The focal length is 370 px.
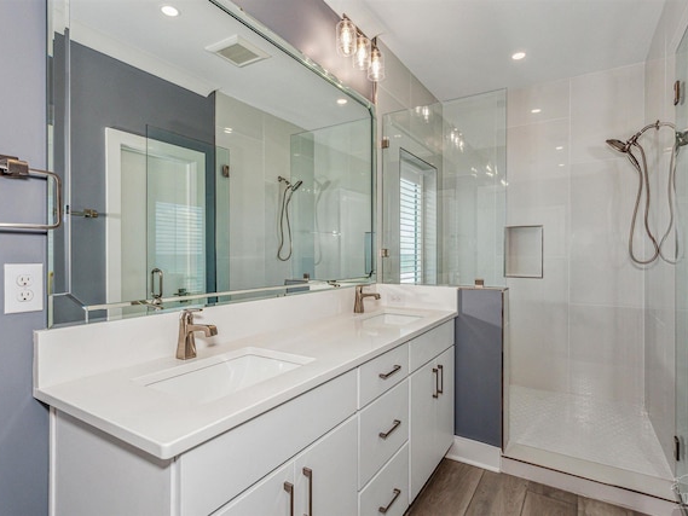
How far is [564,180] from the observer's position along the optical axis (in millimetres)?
2963

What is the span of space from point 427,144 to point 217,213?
163 cm

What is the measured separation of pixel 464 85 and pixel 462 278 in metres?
1.80

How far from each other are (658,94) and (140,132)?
2929mm

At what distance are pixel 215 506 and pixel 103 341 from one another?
1.95 feet

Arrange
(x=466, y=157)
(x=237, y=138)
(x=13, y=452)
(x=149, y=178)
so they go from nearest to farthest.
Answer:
(x=13, y=452) → (x=149, y=178) → (x=237, y=138) → (x=466, y=157)

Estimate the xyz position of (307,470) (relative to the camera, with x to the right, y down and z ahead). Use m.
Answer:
(-0.10, 0.58, 1.02)

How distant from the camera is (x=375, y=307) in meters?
2.38

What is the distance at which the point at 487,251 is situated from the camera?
2.19 metres

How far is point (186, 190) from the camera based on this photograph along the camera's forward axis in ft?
4.26

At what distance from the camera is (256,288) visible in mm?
1592

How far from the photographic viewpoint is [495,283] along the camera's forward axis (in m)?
2.13

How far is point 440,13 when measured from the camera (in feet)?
7.03

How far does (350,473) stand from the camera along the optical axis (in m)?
1.21

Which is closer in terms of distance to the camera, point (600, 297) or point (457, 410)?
point (457, 410)

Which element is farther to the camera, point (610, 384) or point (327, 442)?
point (610, 384)

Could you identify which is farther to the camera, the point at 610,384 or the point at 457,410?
the point at 610,384

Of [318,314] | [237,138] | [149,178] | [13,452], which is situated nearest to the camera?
[13,452]

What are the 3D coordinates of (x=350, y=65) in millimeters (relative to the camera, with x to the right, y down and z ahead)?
(39, -1157, 2240)

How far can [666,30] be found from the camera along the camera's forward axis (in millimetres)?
2029

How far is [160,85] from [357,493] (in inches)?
59.3

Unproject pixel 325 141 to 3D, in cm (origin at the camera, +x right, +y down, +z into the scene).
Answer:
(-10, -64, 204)

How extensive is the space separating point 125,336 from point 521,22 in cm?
262
